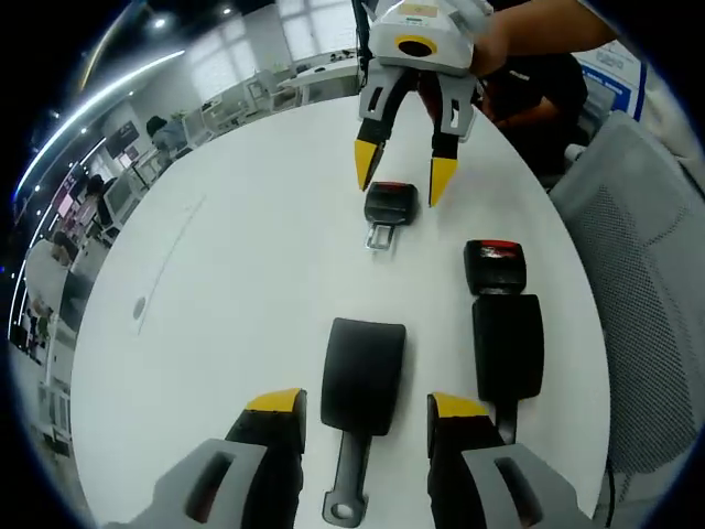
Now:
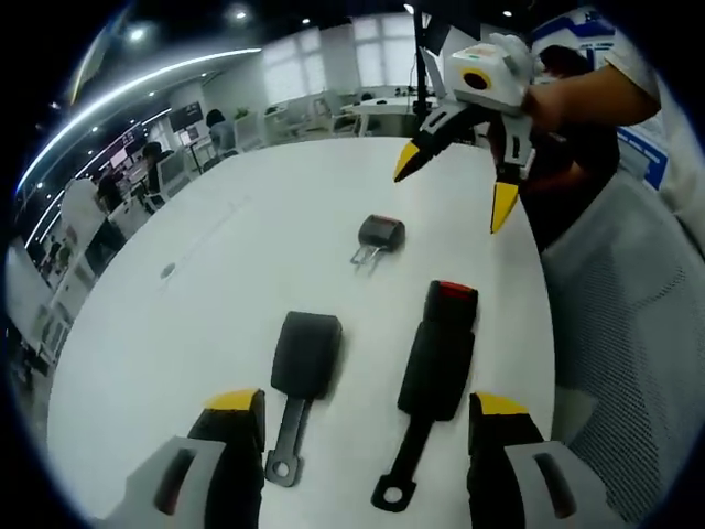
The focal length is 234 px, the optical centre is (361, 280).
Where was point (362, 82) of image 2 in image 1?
[294, 56]
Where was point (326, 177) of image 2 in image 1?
[291, 151]
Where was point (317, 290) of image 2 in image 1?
[334, 287]
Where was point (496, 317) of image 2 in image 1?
[537, 273]
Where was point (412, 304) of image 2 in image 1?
[453, 278]
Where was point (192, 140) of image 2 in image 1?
[132, 160]
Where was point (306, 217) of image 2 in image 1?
[285, 200]
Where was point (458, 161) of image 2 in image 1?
hidden
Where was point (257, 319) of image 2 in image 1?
[268, 345]
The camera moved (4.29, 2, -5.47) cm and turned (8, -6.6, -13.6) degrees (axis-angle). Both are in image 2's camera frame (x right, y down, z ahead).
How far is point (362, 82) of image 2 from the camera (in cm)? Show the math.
Match in image 1: (294, 56)
Lens distortion: too large to triangulate
Depth by eye: about 286.8 cm
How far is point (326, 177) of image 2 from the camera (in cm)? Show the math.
Match in image 1: (291, 151)
Lens distortion: too large to triangulate
Depth by eye: about 44.9 cm
